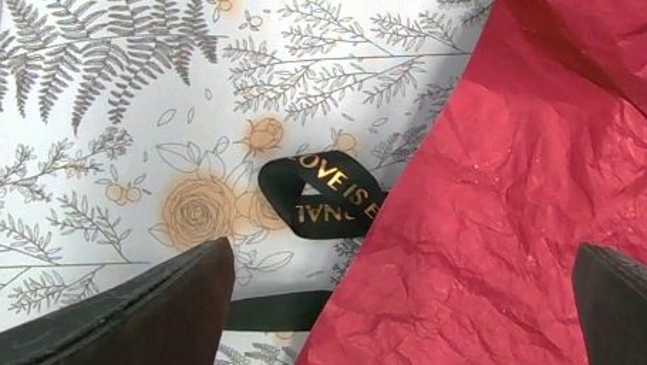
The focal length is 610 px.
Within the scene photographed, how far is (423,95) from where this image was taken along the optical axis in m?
0.338

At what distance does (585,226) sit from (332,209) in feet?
0.441

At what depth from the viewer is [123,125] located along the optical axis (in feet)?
1.166

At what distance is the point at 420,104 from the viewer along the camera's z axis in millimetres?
338

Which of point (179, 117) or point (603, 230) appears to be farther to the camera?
point (179, 117)

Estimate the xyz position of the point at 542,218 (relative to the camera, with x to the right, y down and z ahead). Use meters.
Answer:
(0.114, 0.019, 0.307)

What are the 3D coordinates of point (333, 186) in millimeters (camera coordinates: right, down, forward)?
(6, 2, 317)

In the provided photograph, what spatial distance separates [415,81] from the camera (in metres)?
0.340

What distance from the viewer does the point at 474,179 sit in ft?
0.982

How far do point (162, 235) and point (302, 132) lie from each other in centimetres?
9.4

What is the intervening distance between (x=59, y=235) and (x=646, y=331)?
0.323 m

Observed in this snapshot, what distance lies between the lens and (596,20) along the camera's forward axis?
326 millimetres

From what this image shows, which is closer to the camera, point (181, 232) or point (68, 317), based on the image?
point (68, 317)

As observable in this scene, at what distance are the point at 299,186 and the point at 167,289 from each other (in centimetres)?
21.2

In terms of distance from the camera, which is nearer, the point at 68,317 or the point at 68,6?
the point at 68,317

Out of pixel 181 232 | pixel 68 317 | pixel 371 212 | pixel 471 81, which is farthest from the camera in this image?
pixel 181 232

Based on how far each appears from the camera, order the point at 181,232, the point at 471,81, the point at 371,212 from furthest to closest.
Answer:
the point at 181,232 > the point at 371,212 > the point at 471,81

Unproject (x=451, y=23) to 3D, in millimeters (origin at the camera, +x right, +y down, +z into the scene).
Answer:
(73, -91, 341)

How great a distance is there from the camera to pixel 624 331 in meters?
0.108

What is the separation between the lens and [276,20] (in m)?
0.352

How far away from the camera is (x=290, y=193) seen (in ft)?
1.070

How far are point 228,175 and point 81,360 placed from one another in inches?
10.26

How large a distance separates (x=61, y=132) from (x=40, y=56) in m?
0.046
